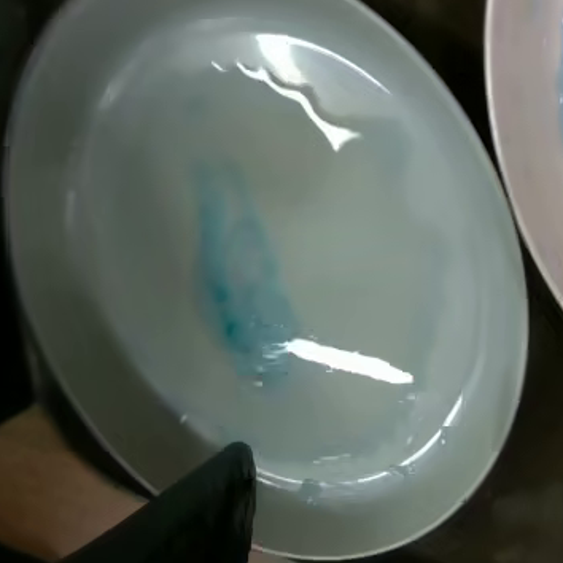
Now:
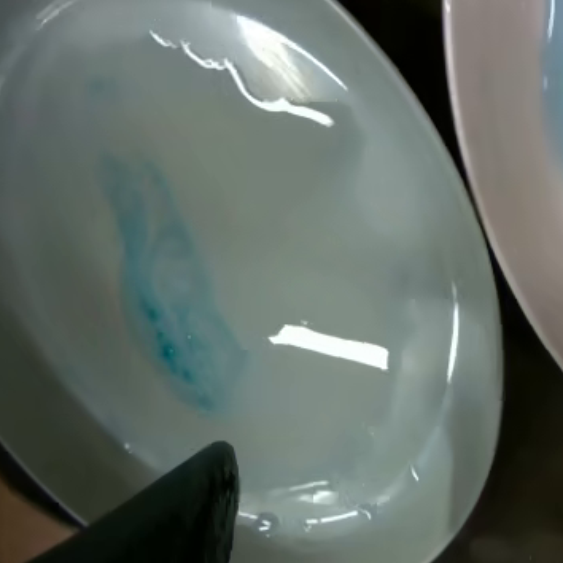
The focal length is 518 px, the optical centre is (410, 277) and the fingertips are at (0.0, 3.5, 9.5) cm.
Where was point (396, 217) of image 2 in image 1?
[439, 214]
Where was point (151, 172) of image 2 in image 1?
[232, 177]
